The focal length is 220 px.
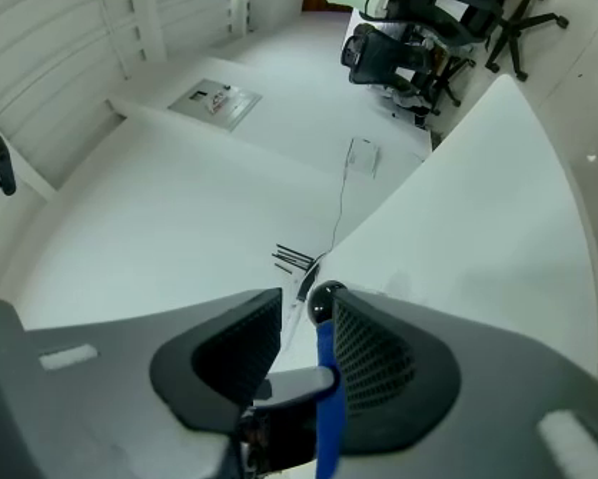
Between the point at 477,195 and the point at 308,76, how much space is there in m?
2.384

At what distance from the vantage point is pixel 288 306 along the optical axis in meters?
1.201

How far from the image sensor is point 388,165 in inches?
52.95

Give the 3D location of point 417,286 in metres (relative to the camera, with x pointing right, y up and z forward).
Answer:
(0.139, -0.061, 0.245)

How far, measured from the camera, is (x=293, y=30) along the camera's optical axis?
2.401 metres

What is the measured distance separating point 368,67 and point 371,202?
1.144m

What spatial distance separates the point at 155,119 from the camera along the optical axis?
1.335 metres

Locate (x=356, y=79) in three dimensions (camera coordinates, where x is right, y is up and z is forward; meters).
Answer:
(0.492, 1.329, 1.462)

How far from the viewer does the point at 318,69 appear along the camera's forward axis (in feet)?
6.446

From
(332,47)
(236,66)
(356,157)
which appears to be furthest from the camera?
(332,47)

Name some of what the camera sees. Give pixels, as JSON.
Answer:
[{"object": "cloth", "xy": [324, 412]}]

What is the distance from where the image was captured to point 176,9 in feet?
4.110

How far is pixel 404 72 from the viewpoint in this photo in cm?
130.4

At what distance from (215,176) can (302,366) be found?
4.084 feet

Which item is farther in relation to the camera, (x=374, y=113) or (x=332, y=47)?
(x=332, y=47)

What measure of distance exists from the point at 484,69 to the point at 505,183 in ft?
6.018

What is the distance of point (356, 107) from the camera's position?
1550mm

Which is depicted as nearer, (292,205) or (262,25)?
(292,205)
